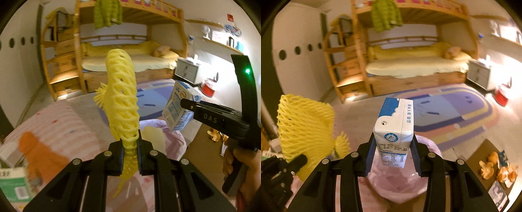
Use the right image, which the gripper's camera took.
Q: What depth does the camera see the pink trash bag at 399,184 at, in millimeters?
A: 304mm.
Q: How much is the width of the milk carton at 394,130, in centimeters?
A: 4.0cm.
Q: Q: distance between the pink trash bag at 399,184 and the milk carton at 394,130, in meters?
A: 0.331m.
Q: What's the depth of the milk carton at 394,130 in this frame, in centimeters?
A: 9.7cm.
